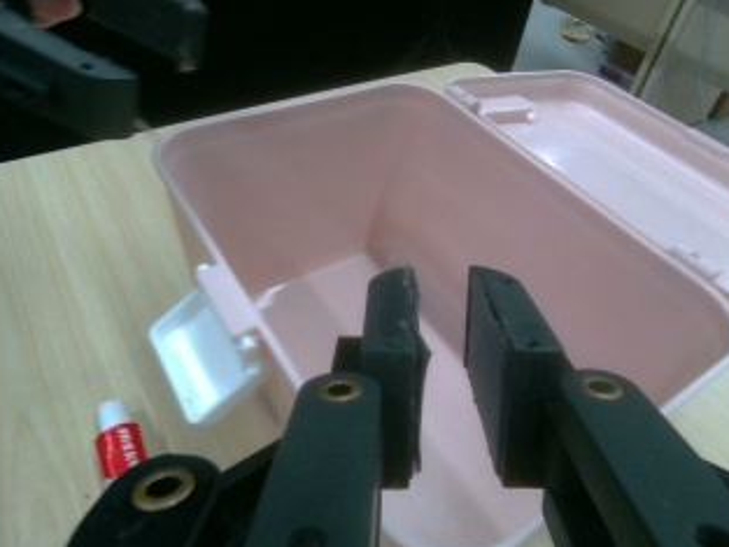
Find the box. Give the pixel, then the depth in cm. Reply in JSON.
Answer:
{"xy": [550, 250], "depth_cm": 25.1}

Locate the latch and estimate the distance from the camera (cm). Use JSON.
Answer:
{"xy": [206, 345], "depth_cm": 18.4}

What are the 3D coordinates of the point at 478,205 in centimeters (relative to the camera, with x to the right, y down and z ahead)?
(6.6, -3.9, 28.7)

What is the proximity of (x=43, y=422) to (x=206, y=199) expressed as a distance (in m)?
0.143

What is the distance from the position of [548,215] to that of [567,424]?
0.196 meters

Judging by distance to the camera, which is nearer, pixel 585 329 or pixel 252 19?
pixel 585 329

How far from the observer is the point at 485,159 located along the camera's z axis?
0.879 ft

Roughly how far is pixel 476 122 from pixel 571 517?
0.752ft

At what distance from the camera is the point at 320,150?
292mm

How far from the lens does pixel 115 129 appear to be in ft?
0.514

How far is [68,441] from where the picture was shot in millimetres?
264

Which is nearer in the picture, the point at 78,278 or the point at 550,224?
the point at 550,224

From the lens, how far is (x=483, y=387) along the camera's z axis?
0.277ft

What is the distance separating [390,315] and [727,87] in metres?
1.725

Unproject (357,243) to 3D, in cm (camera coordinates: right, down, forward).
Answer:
(-0.4, -2.2, 36.2)

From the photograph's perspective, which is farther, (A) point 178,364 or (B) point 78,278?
(B) point 78,278

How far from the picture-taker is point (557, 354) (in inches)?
2.83

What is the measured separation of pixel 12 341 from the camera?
30.2 cm

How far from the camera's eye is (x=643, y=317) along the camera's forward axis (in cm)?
21.6
